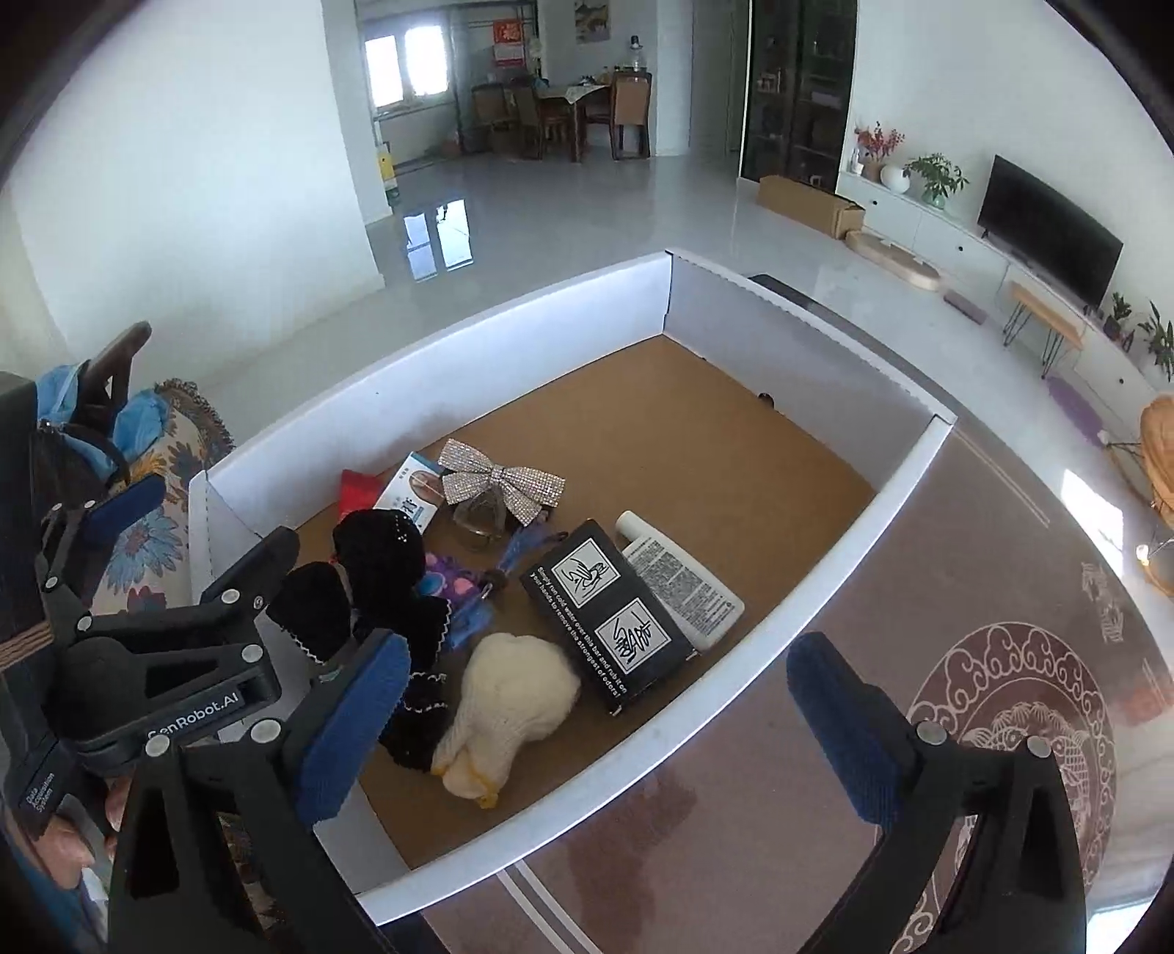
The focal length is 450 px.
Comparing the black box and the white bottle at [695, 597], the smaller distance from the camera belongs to the black box.
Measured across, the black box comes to five centimetres.
